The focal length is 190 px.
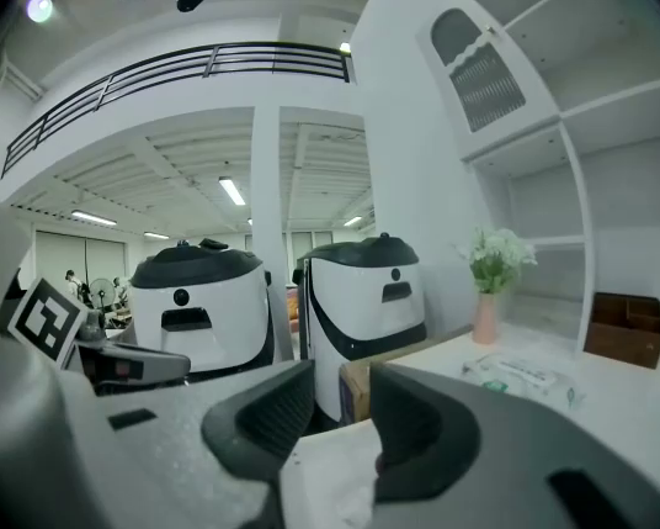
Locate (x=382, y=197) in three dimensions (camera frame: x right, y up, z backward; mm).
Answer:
(397, 514, -1351)

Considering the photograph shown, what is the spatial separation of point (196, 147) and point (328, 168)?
194.4cm

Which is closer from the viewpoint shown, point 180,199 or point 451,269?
point 451,269

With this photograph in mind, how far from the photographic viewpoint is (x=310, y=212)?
4.540 metres

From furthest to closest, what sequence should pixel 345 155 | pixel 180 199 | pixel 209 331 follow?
pixel 180 199 > pixel 345 155 > pixel 209 331

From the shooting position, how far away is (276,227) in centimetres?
127.7

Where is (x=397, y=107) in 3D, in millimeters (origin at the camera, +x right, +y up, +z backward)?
(439, 1069, -1005)

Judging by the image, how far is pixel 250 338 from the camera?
58.6 cm

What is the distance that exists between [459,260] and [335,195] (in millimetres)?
3634

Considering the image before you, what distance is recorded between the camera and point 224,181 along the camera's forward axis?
2286 mm

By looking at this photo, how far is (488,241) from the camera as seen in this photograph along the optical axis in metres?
0.307

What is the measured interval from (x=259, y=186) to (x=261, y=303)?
935 mm

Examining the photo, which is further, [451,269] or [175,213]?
[175,213]

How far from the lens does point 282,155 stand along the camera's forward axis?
236.9cm

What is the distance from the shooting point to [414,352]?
1.672 ft

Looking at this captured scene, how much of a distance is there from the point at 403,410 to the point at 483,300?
450mm

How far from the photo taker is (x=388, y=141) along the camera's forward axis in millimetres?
1174

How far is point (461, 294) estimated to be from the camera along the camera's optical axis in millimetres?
726

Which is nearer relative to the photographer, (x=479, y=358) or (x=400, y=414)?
(x=400, y=414)

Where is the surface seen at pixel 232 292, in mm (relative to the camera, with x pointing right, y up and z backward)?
(-319, -90, -567)

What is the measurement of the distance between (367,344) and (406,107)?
4.468ft

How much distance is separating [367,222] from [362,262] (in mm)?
3974

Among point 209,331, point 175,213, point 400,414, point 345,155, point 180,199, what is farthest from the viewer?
point 175,213
